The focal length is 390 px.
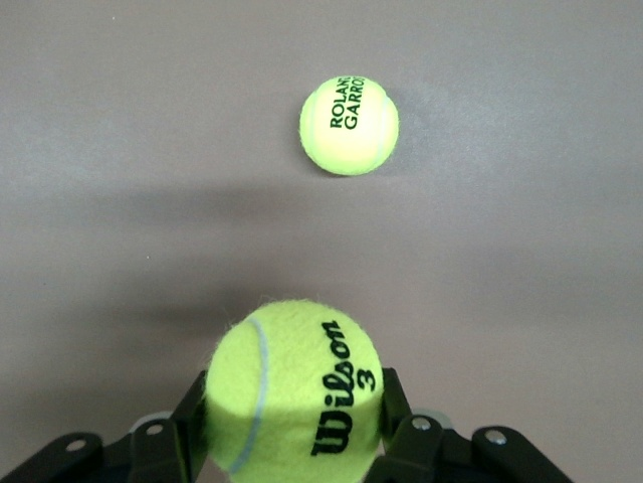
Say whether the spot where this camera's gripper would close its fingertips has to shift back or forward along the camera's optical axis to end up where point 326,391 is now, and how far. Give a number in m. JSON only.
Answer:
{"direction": "back", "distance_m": 0.049}

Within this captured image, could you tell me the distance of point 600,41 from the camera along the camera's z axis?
0.287 m

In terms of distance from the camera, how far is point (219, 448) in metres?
0.122

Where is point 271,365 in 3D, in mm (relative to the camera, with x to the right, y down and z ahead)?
(-16, 37, 118)

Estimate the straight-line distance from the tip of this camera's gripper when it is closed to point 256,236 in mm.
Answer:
179

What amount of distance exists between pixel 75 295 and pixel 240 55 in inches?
9.79

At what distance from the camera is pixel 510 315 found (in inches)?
12.98

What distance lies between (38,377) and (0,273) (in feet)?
0.335

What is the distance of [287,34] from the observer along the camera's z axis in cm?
29.4

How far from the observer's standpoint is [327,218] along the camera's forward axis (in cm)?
32.0

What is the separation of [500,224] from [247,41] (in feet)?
0.808

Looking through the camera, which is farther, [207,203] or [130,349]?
[130,349]

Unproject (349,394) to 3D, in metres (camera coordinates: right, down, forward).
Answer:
(0.008, 0.046, 0.117)

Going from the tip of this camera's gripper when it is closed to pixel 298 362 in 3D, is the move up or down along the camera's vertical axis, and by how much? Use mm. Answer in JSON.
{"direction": "up", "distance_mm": 23}

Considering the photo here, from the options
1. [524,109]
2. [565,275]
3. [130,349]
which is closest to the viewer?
[524,109]

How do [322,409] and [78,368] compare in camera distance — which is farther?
[78,368]

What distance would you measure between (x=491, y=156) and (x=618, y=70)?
0.109 meters

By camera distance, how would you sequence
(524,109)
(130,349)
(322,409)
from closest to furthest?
(322,409), (524,109), (130,349)

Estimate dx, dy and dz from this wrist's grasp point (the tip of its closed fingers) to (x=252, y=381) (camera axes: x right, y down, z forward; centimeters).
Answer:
(-1.1, -1.8, -4.7)

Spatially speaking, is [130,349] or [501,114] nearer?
[501,114]

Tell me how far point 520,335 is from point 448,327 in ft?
0.207

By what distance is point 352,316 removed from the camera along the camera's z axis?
13.18 inches

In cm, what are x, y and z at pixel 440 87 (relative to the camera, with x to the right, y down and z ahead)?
(9.0, -12.0, 29.7)

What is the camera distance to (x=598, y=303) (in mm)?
325

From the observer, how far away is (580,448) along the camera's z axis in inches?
13.85

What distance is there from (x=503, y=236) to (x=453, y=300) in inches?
2.61

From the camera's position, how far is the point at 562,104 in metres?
0.296
